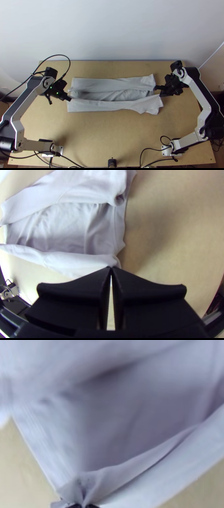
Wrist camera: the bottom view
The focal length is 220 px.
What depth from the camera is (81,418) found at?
0.208 meters

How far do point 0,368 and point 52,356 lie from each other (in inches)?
2.20

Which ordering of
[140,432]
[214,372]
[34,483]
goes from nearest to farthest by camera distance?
1. [34,483]
2. [140,432]
3. [214,372]

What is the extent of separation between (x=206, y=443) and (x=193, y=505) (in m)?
0.072

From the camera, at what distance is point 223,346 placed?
0.879 feet

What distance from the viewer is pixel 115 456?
0.205 m

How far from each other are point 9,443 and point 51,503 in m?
0.070

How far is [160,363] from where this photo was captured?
0.237 meters

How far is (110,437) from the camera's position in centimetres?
20.9

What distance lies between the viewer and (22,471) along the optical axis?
188 mm

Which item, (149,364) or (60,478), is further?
(149,364)

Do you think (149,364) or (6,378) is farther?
(149,364)

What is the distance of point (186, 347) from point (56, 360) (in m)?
0.159

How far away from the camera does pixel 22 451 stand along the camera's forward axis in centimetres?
19.1

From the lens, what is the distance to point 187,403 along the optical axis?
0.775 ft

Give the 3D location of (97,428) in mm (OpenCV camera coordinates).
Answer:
(-14, 4, 208)

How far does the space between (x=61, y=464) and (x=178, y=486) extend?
0.126 m

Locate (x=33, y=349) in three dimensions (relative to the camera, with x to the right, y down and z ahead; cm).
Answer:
(-7.8, -8.0, 20.4)

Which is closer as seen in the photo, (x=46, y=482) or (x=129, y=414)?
(x=46, y=482)

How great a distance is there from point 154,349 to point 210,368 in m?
0.080

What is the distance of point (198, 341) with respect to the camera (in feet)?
0.847

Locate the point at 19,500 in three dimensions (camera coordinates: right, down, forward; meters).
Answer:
(-0.087, 0.072, 0.183)

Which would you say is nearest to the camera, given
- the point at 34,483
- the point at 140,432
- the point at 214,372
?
the point at 34,483
